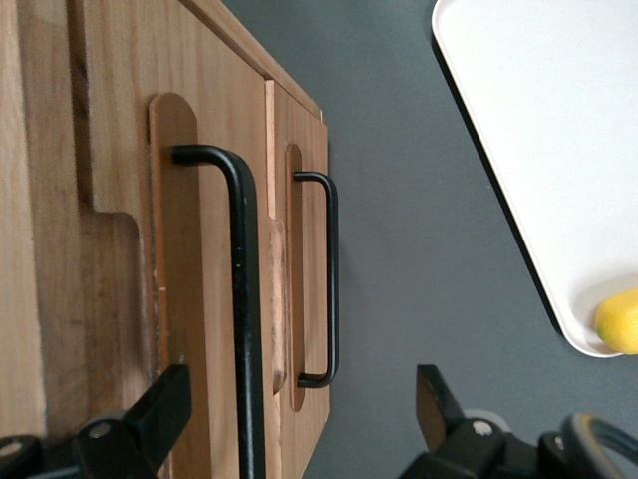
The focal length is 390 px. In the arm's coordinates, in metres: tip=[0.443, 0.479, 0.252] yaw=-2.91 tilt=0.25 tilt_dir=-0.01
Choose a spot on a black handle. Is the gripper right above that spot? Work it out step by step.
Black handle: pixel (313, 381)
Going straight down, the gripper lands at: (376, 270)
Error right in the picture ≈ -0.036 m
Error up in the picture ≈ -0.069 m
Picture right, in the arm's axes = (cos(yaw), sin(yaw)) = (cos(-2.91), sin(-2.91)) = (-0.973, -0.230)
Picture up, in the arm's axes = (-sin(yaw), cos(yaw)) = (0.230, -0.973)
Move = error right * picture right + error up * picture up = -0.036 * (-0.973, -0.230) + (-0.069) * (0.230, -0.973) = (0.019, 0.075) m
Target = tip + move = (0.443, 0.479) + (0.019, 0.075) = (0.462, 0.554) m
Distance to move = sqrt(0.019^2 + 0.075^2) = 0.077 m
Lined up (within 0.02 m)? 0.077 >= 0.02, so no
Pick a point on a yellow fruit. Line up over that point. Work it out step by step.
Yellow fruit: pixel (616, 314)
Going straight down, the gripper lands at: (376, 270)
Error right in the picture ≈ 0.212 m
Error up in the picture ≈ -0.029 m
Picture right, in the arm's axes = (cos(yaw), sin(yaw)) = (cos(-2.91), sin(-2.91)) = (-0.973, -0.230)
Picture up, in the arm's axes = (-sin(yaw), cos(yaw)) = (0.230, -0.973)
Move = error right * picture right + error up * picture up = 0.212 * (-0.973, -0.230) + (-0.029) * (0.230, -0.973) = (-0.213, -0.021) m
Target = tip + move = (0.443, 0.479) + (-0.213, -0.021) = (0.230, 0.458) m
Distance to move = sqrt((-0.213)^2 + (-0.021)^2) = 0.214 m
Lined up already (within 0.02 m)? 0.214 >= 0.02, so no
